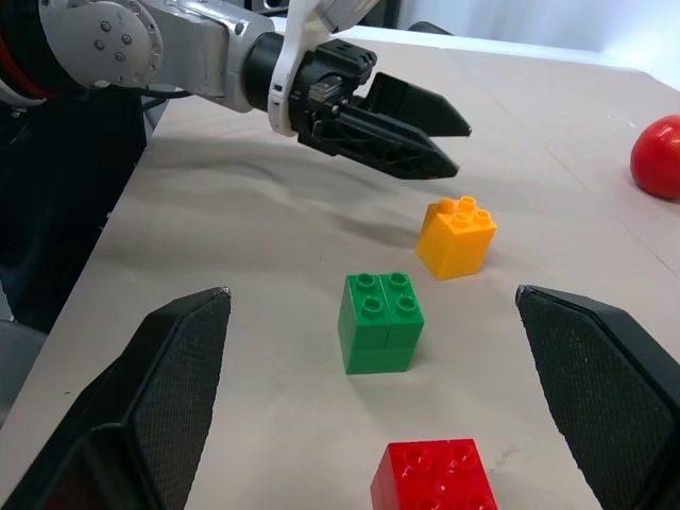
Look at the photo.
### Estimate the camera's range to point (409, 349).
Its depth is about 19.3 cm.

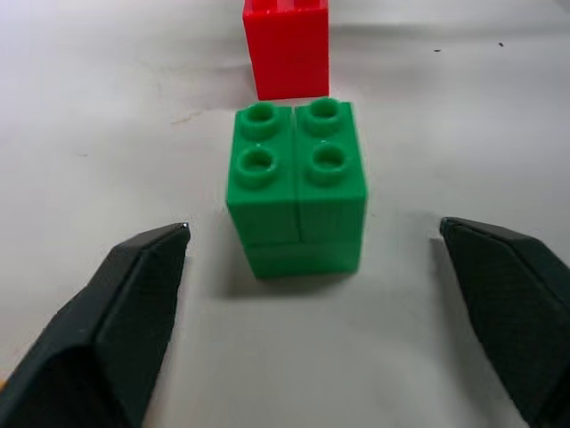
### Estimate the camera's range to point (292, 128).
Its depth is about 9.0 cm.

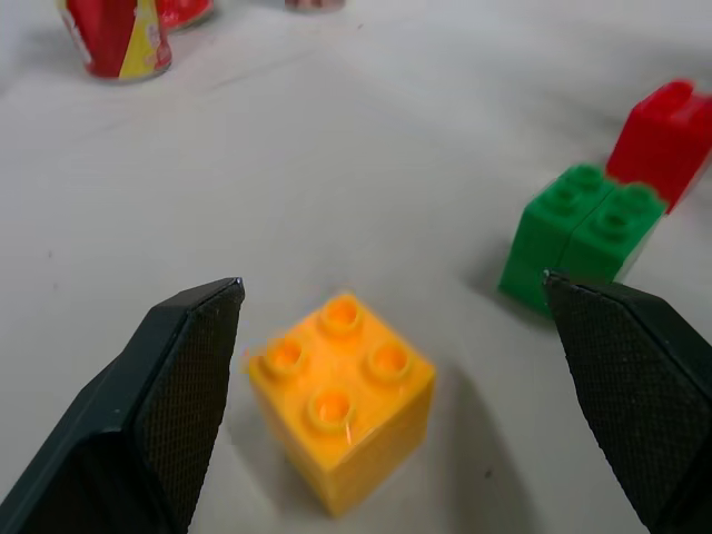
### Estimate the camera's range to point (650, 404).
Its depth is about 6.5 cm.

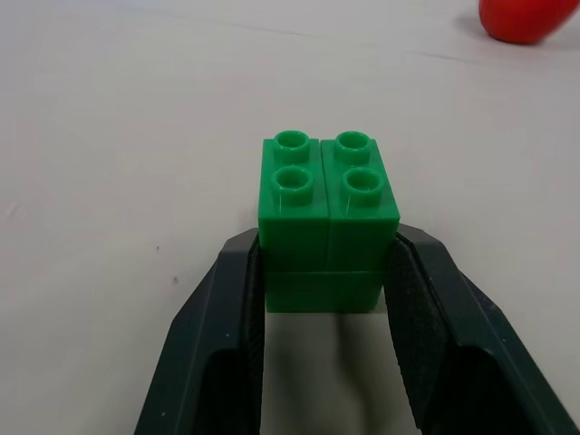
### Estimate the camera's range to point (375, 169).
Its depth is about 9.4 cm.

